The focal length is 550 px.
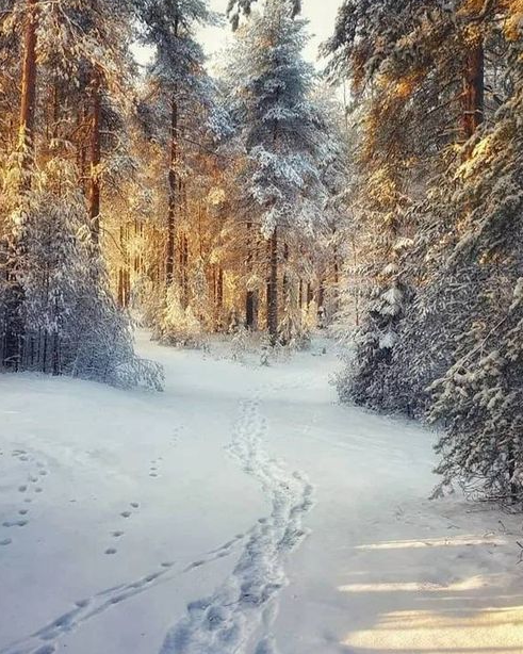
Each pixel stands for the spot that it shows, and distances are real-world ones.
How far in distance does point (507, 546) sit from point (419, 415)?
6.76 m

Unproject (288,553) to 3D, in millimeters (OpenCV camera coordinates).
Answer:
(223, 1823, 4554)

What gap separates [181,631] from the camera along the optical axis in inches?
134

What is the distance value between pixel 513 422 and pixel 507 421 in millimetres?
81

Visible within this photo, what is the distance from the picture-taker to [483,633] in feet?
10.9

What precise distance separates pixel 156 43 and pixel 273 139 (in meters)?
7.05

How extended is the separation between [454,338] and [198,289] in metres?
19.0

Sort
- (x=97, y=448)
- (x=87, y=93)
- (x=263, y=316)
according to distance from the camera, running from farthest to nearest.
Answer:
(x=263, y=316) → (x=87, y=93) → (x=97, y=448)

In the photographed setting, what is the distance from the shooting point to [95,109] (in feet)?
49.9

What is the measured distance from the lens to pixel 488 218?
14.1 feet

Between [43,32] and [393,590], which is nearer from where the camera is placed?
[393,590]

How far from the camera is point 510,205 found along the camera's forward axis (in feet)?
13.8

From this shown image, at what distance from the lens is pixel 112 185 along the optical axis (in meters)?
16.2

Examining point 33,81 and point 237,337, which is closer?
point 33,81

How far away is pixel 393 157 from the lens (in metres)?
9.39

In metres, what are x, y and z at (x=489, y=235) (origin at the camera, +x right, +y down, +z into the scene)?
(1.91, -0.77, 4.47)

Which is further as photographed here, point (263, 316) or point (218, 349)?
point (263, 316)

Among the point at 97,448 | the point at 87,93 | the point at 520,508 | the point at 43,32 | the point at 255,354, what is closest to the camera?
the point at 520,508

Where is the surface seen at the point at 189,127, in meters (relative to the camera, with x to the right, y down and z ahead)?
(-2.93, -8.16, 21.96)

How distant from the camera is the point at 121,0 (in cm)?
1204

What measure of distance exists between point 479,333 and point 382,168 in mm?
5841

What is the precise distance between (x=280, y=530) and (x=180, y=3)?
1911cm

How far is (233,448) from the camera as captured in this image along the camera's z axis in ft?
27.0
